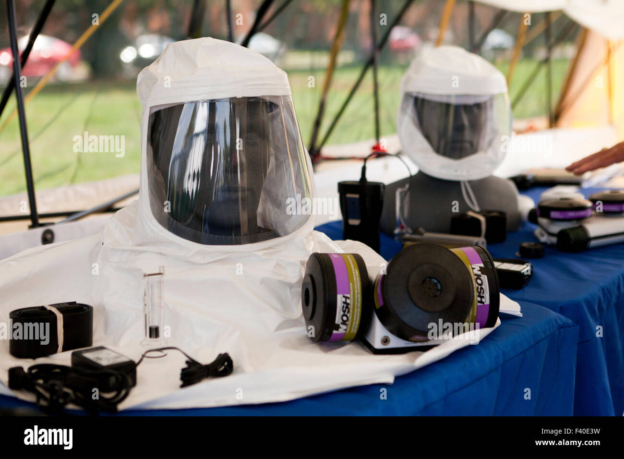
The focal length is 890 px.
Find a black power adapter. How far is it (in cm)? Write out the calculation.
Position in the image: (104, 364)
Edge pixels: (72, 352), (136, 380)
Size in the image = sqrt((136 - 72)^2 + (380 - 352)^2) = 70 px
Actual size ≈ 8.9 cm
Distance = focal length * actual size / size in the image = 890 * 8.9 / 70 = 113.2 cm
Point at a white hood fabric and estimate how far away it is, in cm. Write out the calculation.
Position in the image: (454, 89)
Edge pixels: (444, 47), (465, 179)
Size in the image = sqrt((465 - 444)^2 + (179 - 47)^2) = 134 px
Actual size ≈ 30.0 cm
Distance = focal length * actual size / size in the image = 890 * 30.0 / 134 = 199.3 cm
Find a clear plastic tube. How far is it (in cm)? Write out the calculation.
Position in the image: (153, 308)
Edge pixels: (153, 344), (160, 267)
Size in the image = sqrt((160 - 153)^2 + (344 - 267)^2) = 77 px
Actual size ≈ 11.4 cm
Distance = focal length * actual size / size in the image = 890 * 11.4 / 77 = 131.8 cm
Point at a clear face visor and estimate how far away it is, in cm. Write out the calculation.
Position in the image: (227, 169)
Edge pixels: (147, 165), (309, 174)
Size in the image = sqrt((309 - 147)^2 + (174 - 165)^2) = 162 px
Actual size ≈ 24.4 cm
Distance = focal length * actual size / size in the image = 890 * 24.4 / 162 = 134.0 cm
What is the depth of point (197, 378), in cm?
114.6
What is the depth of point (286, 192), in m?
1.406
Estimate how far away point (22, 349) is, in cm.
123.1
